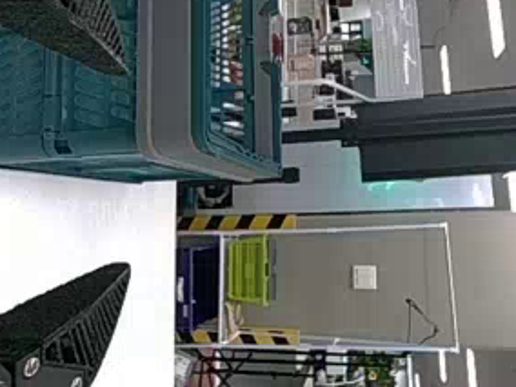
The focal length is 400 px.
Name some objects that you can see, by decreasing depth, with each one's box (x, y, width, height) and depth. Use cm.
1. green plastic crate: [227, 236, 44, 71]; 196.7 cm
2. dark blue plastic bin: [176, 247, 44, 85]; 196.0 cm

